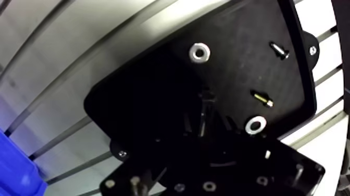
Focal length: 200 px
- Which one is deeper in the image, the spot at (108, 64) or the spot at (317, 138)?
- The spot at (317, 138).
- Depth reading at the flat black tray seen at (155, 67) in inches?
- 6.6 inches.
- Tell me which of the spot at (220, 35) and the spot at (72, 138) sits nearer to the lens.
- The spot at (220, 35).
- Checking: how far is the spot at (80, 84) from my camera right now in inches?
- 6.9 inches.
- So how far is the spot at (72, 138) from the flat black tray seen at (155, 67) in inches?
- 5.2 inches.
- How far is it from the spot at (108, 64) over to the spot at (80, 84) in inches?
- 1.4 inches.
